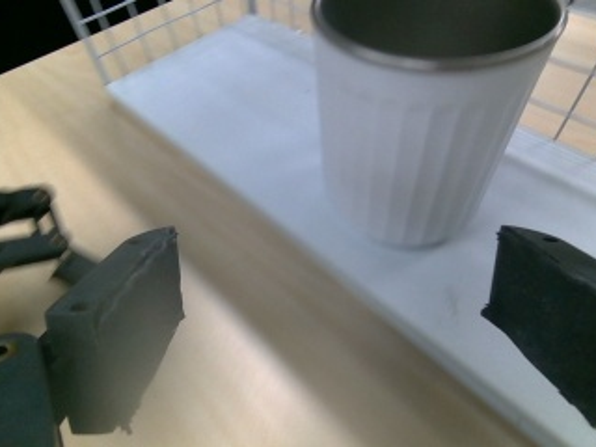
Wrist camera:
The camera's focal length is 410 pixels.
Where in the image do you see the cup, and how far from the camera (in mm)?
(427, 121), 134 mm

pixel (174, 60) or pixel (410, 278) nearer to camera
pixel (410, 278)

